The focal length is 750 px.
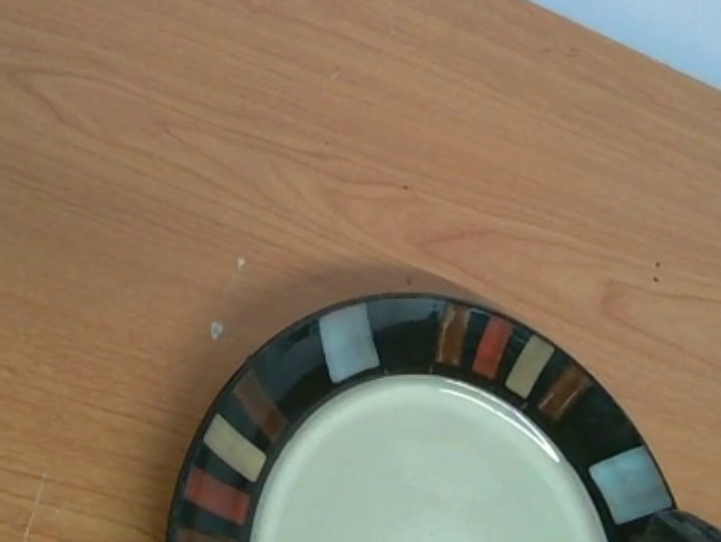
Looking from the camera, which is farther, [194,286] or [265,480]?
[194,286]

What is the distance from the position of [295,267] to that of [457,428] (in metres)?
0.099

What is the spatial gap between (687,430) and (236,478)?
9.66 inches

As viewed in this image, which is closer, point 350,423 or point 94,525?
point 94,525

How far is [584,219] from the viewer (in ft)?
1.401

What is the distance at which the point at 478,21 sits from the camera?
464 mm

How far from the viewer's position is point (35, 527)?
0.244 m

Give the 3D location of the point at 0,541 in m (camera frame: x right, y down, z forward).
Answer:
(-0.122, 0.092, 0.238)

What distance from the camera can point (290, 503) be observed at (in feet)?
0.908

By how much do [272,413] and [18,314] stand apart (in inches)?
4.12

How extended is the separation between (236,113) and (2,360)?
16.2cm

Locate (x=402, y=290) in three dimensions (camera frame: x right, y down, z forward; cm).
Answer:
(1.9, 0.9, 35.4)

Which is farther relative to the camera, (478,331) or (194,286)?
(478,331)

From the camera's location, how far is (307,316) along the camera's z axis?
0.967ft

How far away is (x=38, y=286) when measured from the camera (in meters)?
0.280

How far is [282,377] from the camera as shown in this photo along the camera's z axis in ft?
0.931

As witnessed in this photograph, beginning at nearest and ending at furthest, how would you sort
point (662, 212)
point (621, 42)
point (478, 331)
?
point (478, 331) < point (662, 212) < point (621, 42)

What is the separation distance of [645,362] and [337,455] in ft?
0.626

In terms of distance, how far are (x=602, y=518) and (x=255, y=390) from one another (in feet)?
0.536

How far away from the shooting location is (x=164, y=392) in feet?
0.932

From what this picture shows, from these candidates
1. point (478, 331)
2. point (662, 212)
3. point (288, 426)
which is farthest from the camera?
point (662, 212)

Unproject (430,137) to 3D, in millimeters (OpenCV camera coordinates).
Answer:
(36, -71, 404)

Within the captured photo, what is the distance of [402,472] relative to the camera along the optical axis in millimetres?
303
